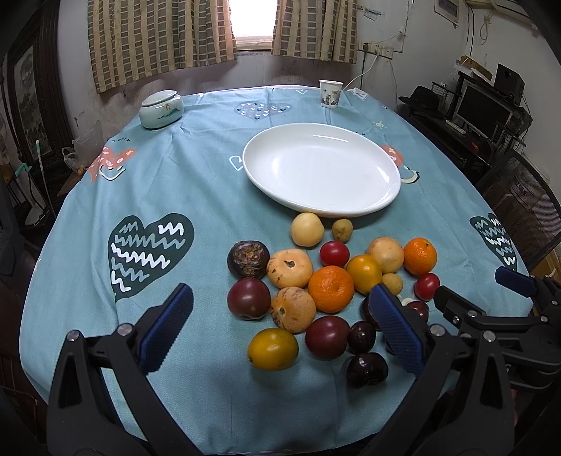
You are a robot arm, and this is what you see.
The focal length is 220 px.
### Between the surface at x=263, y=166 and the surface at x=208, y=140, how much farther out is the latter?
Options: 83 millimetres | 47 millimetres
83 millimetres

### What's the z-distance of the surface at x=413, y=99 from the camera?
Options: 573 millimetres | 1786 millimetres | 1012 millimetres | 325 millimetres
1012 millimetres

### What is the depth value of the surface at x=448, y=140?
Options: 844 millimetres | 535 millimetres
844 millimetres

